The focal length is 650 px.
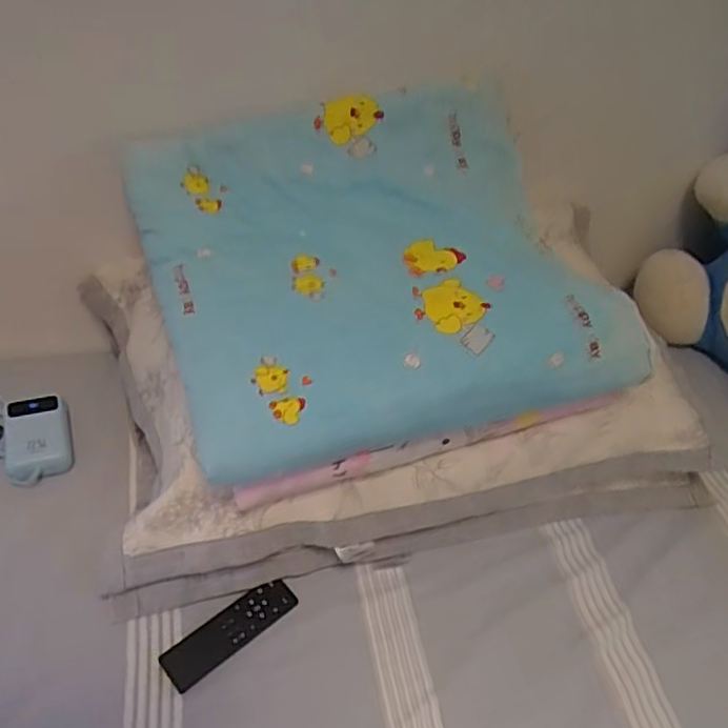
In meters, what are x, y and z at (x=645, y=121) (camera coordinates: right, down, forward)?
(0.339, -0.292, 0.790)

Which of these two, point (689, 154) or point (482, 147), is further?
point (689, 154)

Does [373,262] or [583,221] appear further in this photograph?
[583,221]

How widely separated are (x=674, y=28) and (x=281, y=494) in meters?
0.634

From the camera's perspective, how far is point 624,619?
0.702 m

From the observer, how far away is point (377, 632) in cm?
66.0

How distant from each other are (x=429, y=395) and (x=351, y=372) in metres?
0.071

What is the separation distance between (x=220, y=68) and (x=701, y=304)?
73.6 cm

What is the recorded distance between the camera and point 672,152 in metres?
0.843

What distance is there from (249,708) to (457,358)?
373 mm

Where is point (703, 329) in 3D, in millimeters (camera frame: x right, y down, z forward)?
(496, -50, 958)

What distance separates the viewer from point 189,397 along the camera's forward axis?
1.825 ft

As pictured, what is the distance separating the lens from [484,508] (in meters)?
0.732

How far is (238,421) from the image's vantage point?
55.0 cm

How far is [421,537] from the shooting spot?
72.9 cm

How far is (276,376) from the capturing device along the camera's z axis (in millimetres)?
561

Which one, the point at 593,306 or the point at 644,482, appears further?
the point at 644,482

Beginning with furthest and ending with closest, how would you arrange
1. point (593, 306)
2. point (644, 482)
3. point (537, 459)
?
1. point (644, 482)
2. point (537, 459)
3. point (593, 306)

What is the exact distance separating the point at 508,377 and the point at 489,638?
0.902ft

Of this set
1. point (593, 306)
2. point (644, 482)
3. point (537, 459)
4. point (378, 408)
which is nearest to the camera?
point (378, 408)

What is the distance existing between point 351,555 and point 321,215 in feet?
1.173

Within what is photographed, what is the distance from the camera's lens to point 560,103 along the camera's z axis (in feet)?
2.352

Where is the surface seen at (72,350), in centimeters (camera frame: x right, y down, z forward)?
(-38.0, -1.7, 85.4)
